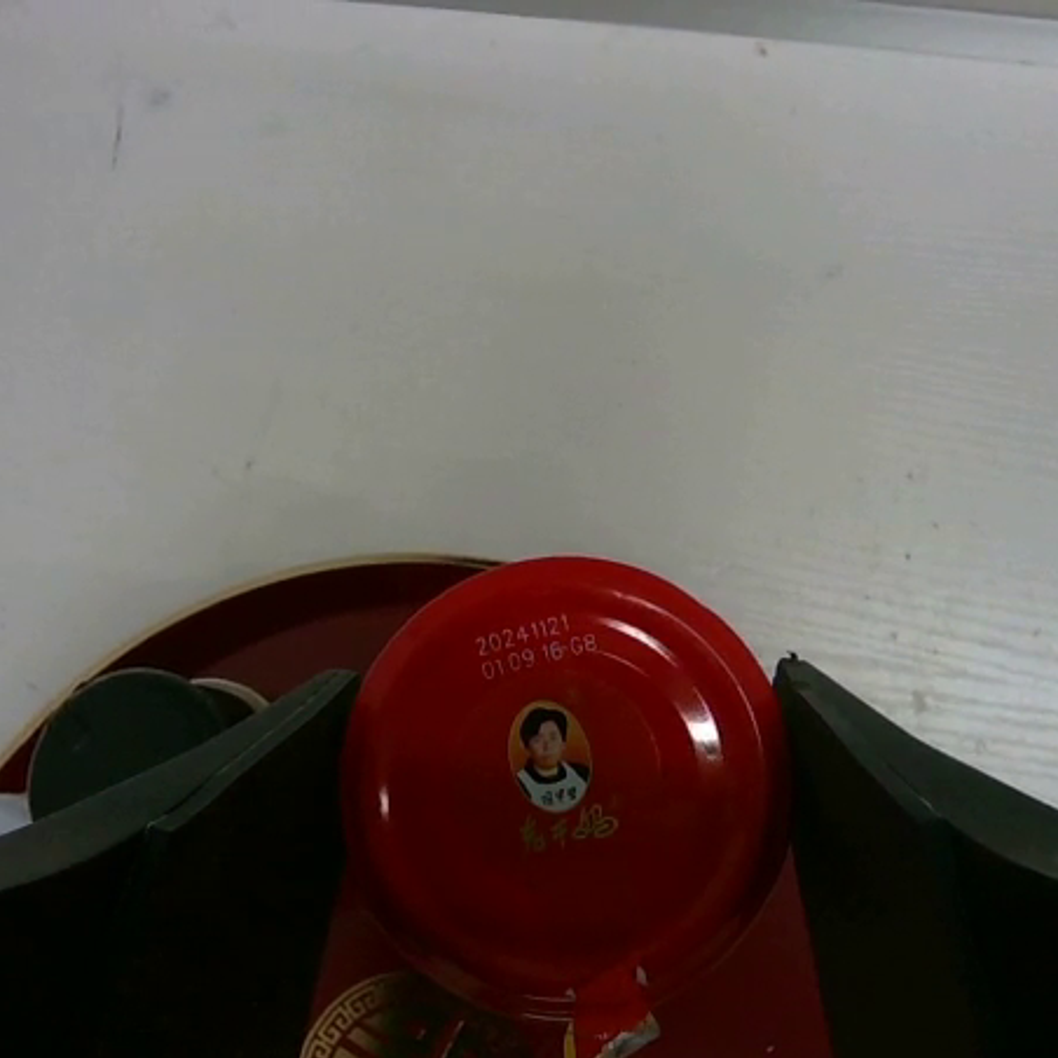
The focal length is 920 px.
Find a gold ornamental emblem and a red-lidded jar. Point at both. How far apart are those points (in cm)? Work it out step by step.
Gold ornamental emblem: at (394, 1052), depth ~ 25.6 cm
Red-lidded jar: at (565, 761), depth ~ 12.4 cm
Gap across the image ~ 12.2 cm
Depth gap = 25.6 - 12.4 = 13.2 cm
Straight-line distance = sqrt(gap across the image**2 + depth gap**2) = sqrt(12.2**2 + 13.2**2) = 18.0 cm
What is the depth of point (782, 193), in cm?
29.5
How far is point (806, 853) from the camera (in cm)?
12.9
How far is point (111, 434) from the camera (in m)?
0.304
